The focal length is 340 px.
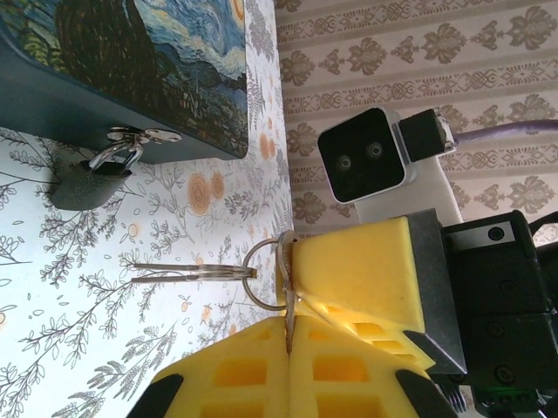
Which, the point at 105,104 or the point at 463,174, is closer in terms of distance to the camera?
the point at 105,104

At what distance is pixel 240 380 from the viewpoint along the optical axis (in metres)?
0.072

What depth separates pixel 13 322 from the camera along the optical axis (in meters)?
0.153

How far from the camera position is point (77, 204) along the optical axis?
6.90 inches

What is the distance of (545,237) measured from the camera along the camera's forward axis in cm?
60.6

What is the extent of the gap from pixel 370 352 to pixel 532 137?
68.6 centimetres

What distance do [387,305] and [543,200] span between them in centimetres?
67.3

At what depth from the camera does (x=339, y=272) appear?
9.4 centimetres

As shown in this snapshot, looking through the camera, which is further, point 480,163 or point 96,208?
point 480,163

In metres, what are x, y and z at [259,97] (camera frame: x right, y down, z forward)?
(-0.034, -0.168, 0.505)

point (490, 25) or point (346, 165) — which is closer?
point (346, 165)

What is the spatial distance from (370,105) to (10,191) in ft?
1.993

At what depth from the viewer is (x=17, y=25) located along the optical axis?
0.287 feet

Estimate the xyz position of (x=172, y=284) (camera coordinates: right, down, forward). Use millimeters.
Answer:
(-88, 60, 271)

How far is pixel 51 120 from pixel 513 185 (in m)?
0.695

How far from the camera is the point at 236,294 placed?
15.36 inches

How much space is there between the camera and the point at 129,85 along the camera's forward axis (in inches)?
4.99
